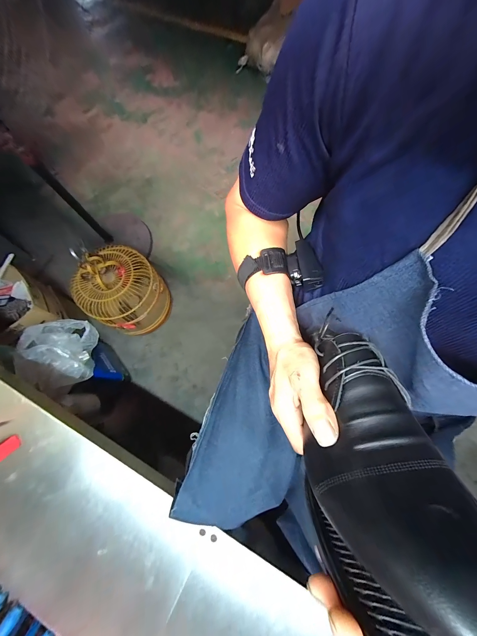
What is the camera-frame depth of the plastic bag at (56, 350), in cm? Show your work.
Edges: (13, 363), (94, 363)
True size across the view ≈ 25.6 cm
Size in pixels = 94 − 13 = 81 px
Focal length ≈ 240 px
Distance = focal length × true size ÷ size in pixels = 240 × 25.6 ÷ 81 = 75.9 cm
